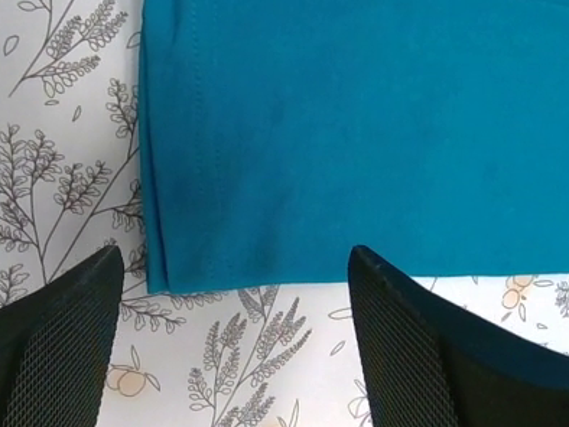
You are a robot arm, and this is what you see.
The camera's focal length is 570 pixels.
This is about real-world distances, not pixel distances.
Prompt: Pixel (44, 18) from pixel (431, 29), distance? A rough figure will do.
Response: Roughly 127mm.

Prompt: distance camera pixel (158, 189)
A rough figure will do.
Response: Estimated at 177mm.

Prompt: What's the depth to pixel (548, 378)? A rough figure will do.
Response: It's roughly 69mm from the lens.

